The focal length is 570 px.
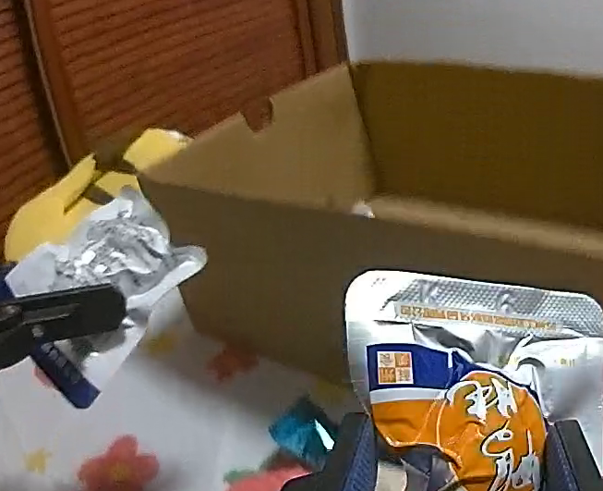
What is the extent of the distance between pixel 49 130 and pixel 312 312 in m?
0.829

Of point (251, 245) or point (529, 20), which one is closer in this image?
point (251, 245)

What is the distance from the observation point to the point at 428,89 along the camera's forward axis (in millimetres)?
450

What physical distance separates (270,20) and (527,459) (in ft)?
4.343

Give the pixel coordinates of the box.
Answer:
[476,228]

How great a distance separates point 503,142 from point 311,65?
1.092m

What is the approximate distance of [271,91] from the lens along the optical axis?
4.396 feet

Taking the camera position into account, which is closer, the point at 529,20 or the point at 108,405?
the point at 108,405

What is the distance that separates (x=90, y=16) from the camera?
0.915m

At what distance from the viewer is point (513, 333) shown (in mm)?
124

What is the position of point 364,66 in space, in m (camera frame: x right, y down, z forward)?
(0.049, -0.156, 0.479)

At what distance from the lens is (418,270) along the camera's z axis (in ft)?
0.767

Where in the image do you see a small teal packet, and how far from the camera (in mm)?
[300, 427], 275 mm

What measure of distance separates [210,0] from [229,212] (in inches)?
38.93

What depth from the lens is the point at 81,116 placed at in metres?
0.944

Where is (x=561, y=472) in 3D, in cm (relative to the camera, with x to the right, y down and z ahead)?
(4.6, 4.1, 8.9)

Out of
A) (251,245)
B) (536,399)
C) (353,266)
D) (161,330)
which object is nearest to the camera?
(536,399)

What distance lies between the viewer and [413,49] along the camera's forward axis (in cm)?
232.4

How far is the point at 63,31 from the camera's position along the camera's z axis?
87.7 cm
